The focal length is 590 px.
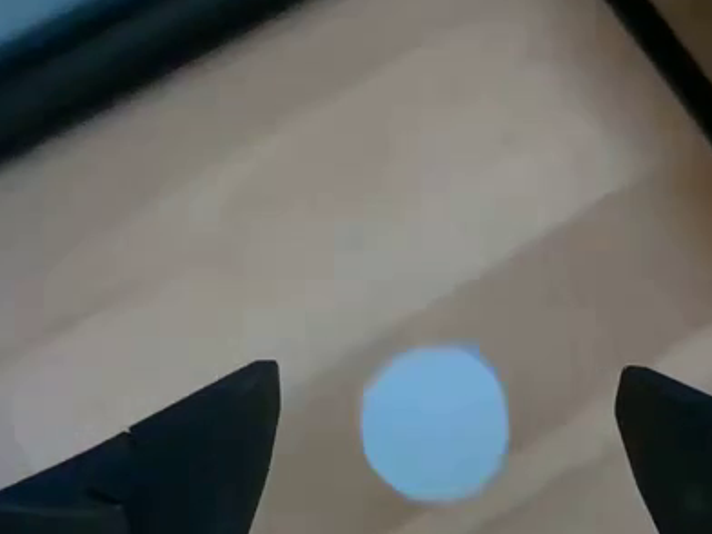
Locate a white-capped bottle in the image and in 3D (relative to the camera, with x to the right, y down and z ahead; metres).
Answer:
(435, 422), at (0.014, 0.027, 0.100)

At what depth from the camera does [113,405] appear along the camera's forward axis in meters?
0.166

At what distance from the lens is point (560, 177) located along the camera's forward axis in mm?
171

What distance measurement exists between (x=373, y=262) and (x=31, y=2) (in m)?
0.129

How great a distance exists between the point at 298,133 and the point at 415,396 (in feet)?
0.335

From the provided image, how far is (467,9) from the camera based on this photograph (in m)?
0.182

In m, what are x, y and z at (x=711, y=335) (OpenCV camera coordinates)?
(0.101, 0.019, 0.159)

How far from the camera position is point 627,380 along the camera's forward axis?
0.324 feet

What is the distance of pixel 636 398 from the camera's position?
9.4 centimetres

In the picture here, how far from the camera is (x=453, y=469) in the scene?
99 millimetres

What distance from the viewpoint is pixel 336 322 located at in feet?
0.547

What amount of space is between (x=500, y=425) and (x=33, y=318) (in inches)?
5.44

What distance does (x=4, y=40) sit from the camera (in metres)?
0.178

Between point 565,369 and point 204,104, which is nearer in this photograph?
point 565,369

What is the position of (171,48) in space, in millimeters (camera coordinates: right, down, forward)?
(-52, -63, 175)

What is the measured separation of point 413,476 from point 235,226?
10.0cm
